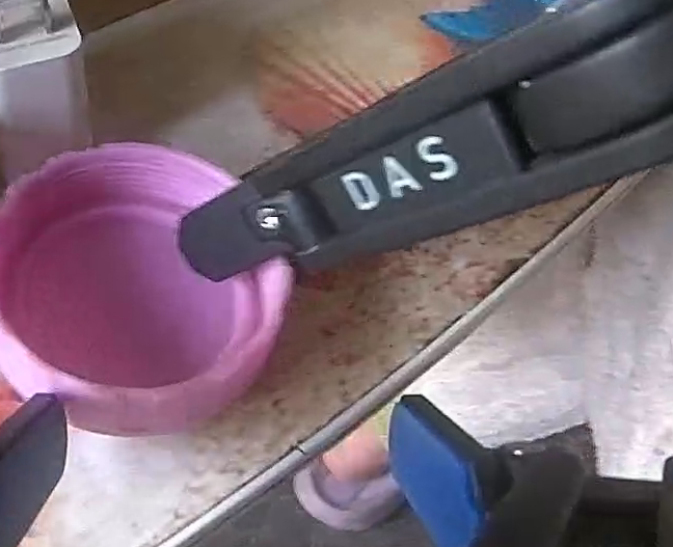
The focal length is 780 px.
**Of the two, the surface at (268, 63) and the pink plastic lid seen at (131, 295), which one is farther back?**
My answer is the surface at (268, 63).

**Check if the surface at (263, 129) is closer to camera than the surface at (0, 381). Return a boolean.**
false

